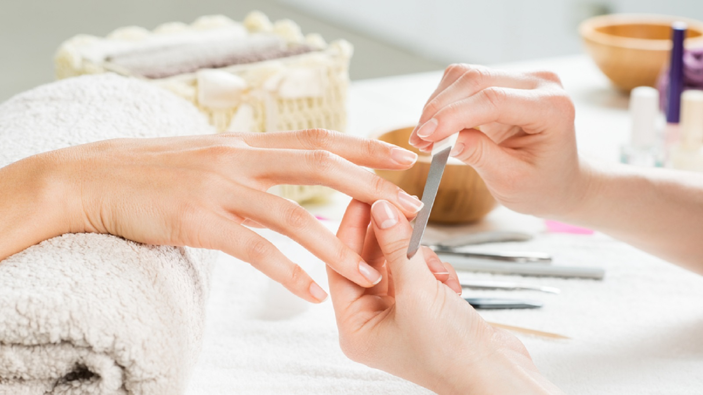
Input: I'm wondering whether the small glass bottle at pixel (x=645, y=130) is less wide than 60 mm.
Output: yes
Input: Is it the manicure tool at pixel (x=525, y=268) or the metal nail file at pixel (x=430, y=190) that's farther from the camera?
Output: The manicure tool lies farther out.
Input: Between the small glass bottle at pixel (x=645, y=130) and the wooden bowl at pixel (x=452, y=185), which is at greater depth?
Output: Looks like the small glass bottle.
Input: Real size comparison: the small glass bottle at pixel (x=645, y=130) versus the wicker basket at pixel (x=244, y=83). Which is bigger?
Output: In real life, the wicker basket.
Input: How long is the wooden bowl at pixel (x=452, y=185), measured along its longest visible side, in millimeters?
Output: I'd say 103 mm.
